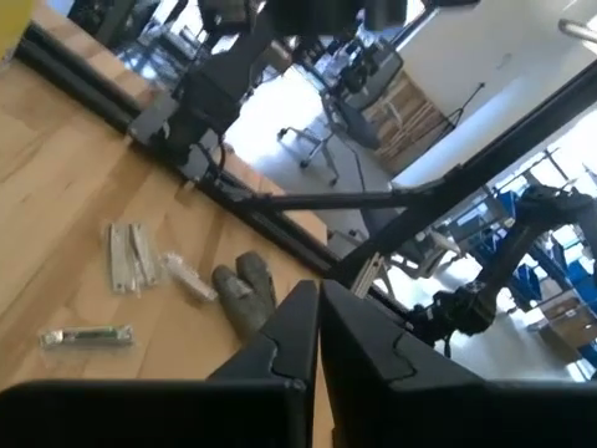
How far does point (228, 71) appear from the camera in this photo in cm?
53.5

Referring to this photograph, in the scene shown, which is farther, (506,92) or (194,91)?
(506,92)

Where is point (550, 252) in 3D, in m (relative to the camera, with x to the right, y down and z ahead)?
(2.952, 0.330, 4.778)

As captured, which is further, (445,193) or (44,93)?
(445,193)

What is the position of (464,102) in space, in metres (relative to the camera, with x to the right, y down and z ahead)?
(1.844, -1.348, 4.531)

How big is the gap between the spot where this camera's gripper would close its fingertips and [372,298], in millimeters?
701

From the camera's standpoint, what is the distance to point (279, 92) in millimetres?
3739

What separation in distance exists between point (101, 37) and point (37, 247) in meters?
1.727

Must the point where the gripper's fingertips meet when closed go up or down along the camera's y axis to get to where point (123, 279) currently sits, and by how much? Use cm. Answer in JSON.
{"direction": "down", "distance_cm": 3.8}

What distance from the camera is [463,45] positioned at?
4267 millimetres

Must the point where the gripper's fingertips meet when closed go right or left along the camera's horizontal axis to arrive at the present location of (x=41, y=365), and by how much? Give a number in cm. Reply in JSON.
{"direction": "left", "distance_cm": 21.1}

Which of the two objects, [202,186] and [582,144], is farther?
[582,144]

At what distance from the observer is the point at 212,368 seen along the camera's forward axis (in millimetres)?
426

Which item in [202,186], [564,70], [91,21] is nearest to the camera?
[202,186]

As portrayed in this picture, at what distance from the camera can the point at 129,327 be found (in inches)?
15.10

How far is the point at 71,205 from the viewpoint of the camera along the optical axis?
42.9 cm

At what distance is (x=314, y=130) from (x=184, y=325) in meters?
3.569

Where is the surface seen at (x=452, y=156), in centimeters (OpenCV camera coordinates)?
(172.6, -76.2, 458.7)

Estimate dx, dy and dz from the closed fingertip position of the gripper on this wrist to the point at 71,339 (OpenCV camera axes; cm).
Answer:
(-20.3, 7.9, 22.9)

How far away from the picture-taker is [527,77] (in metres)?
4.340

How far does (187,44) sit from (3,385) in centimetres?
276.2

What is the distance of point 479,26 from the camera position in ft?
13.655

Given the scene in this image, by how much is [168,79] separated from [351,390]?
2.726 metres

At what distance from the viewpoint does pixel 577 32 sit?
390.6 cm

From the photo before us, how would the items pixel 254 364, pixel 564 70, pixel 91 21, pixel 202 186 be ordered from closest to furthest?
pixel 254 364, pixel 202 186, pixel 91 21, pixel 564 70

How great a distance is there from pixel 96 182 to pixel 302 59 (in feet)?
5.312

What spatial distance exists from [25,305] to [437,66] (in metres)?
4.763
